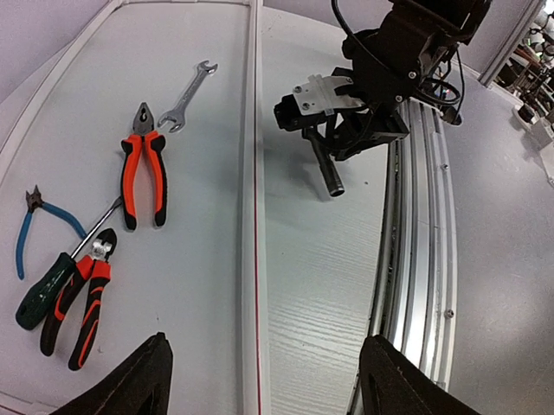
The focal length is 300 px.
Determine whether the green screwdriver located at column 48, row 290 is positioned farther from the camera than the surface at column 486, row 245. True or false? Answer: False.
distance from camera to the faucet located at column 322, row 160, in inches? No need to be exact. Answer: About 14 inches.
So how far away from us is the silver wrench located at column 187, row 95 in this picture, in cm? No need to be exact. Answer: About 44 centimeters.
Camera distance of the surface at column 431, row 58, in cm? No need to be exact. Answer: About 19 centimeters.
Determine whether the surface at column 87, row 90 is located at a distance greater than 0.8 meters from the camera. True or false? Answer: False.
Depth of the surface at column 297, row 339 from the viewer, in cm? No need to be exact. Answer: About 28 centimeters.
